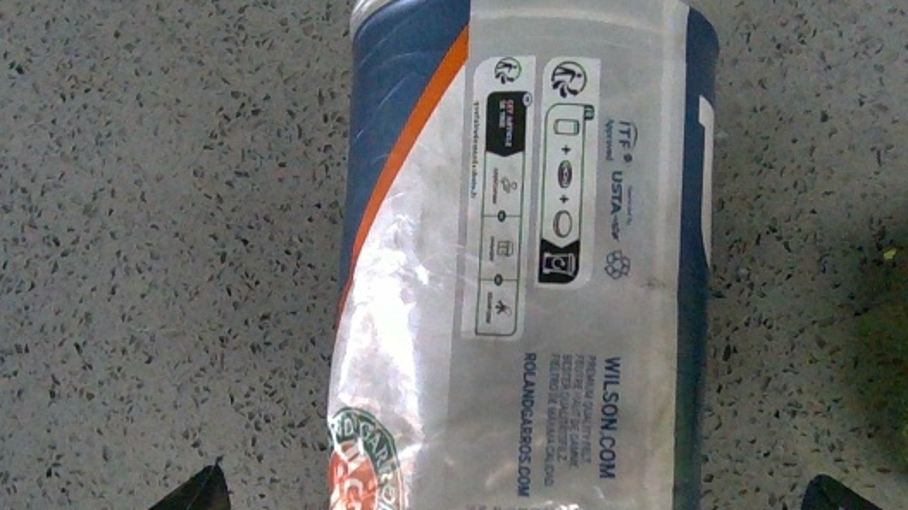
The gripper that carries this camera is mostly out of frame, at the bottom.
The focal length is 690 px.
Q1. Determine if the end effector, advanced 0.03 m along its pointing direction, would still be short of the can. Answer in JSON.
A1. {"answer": false}

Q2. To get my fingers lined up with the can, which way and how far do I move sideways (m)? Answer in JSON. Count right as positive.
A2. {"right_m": 0.004}

